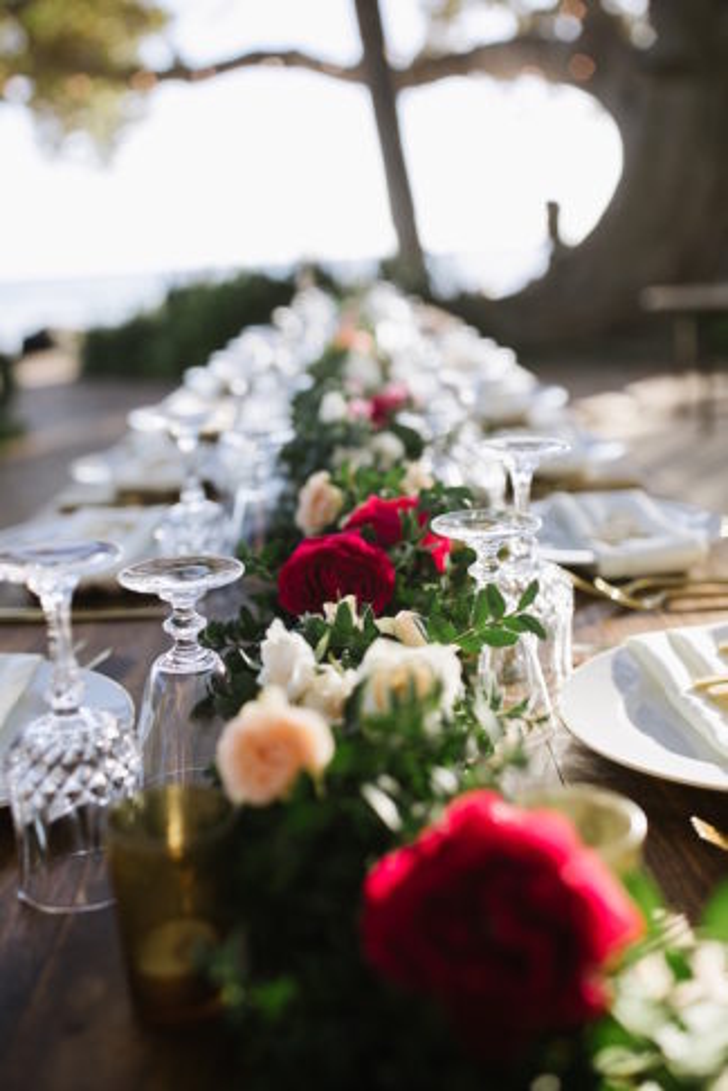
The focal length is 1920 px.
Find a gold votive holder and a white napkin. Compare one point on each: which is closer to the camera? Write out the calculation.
Gold votive holder: pixel (171, 896), depth ≈ 84.5 cm
White napkin: pixel (625, 533), depth ≈ 161.4 cm
Compare the depths: 84.5 < 161.4
Closer to the camera: gold votive holder
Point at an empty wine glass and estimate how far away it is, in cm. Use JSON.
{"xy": [531, 560], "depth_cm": 113.2}
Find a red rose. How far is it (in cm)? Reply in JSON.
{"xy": [497, 921], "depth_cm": 72.1}
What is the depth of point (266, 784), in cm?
82.8
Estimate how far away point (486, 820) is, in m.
0.743
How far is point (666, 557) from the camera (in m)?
1.518
